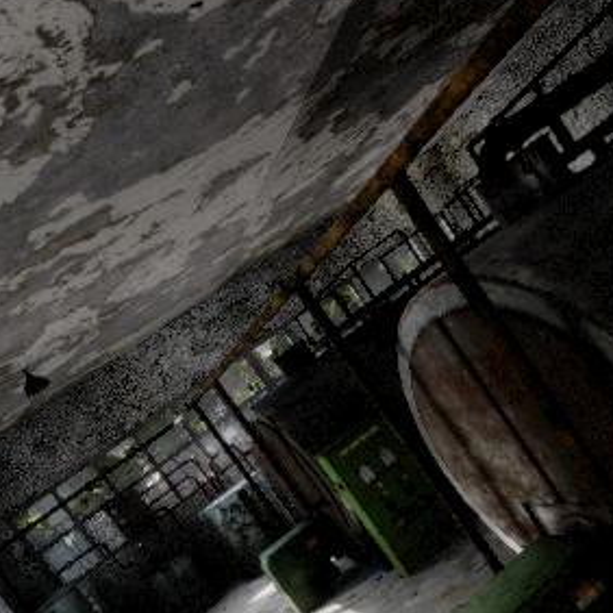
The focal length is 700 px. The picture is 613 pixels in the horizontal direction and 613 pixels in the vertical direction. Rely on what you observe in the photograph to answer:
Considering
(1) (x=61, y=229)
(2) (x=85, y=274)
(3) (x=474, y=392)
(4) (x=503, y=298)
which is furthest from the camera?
(2) (x=85, y=274)

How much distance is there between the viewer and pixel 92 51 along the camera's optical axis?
630 cm

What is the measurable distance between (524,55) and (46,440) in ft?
51.7

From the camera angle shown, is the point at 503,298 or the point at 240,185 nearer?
the point at 503,298

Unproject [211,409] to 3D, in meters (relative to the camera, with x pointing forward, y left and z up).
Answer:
(56.69, 7.80, -8.76)

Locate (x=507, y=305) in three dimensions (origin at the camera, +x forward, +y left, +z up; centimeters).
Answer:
(516, -145, -4)

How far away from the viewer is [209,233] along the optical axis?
14189 millimetres

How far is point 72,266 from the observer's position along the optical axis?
10.4m

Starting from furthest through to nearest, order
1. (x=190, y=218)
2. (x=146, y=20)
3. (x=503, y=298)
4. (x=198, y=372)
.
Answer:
(x=198, y=372) > (x=190, y=218) > (x=146, y=20) > (x=503, y=298)

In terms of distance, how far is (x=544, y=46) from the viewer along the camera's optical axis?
18.7 meters

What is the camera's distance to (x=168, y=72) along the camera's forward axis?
7521 millimetres

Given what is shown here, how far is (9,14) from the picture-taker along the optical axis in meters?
5.26

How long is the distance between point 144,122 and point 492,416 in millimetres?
4887

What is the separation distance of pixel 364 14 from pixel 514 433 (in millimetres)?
6161

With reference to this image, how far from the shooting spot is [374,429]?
36.5 feet

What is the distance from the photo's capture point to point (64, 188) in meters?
8.08

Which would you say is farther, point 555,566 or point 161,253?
point 161,253

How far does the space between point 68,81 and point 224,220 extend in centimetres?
771

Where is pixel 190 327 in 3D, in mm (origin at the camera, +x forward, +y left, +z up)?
(20073, 3316, -728)

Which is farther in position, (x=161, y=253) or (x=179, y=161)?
(x=161, y=253)

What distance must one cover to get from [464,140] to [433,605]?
16405 millimetres

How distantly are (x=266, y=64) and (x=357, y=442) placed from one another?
5488 mm

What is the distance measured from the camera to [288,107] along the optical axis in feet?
35.7
